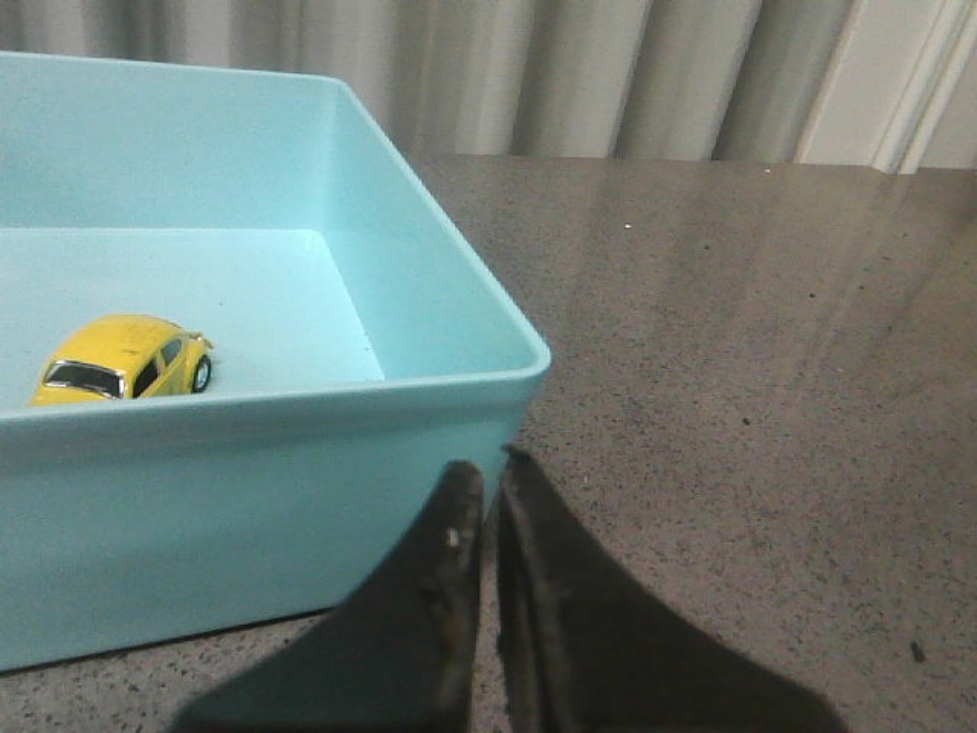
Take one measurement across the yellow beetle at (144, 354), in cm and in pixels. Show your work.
Actual size ≈ 6.7 cm
Edge pixels: (47, 362), (207, 350)
Size in the image = √((207 - 47)² + (362 - 350)²) = 160 px
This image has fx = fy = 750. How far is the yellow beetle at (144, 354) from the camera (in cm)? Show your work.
Distance = focal length × actual size / size in the image = 750 × 6.7 / 160 = 31.4 cm
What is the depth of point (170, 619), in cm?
23.0
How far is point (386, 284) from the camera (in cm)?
37.0
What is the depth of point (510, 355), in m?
0.249
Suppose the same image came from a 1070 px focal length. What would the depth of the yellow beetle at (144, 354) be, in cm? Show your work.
Distance = focal length × actual size / size in the image = 1070 × 6.7 / 160 = 44.8 cm
